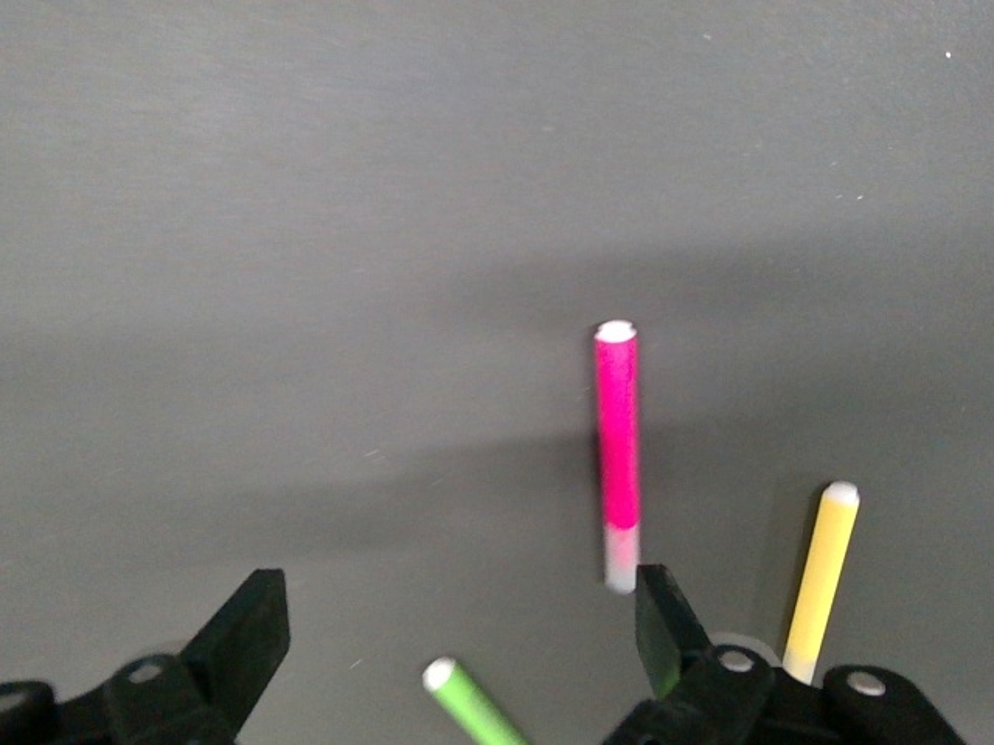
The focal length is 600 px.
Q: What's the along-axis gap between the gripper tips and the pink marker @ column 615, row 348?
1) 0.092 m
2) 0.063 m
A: 1
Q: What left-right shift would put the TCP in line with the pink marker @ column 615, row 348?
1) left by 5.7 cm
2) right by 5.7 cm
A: 2
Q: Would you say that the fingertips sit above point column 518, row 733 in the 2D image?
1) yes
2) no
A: 1
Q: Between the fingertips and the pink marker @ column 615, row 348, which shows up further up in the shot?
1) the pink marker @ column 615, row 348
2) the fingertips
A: 1
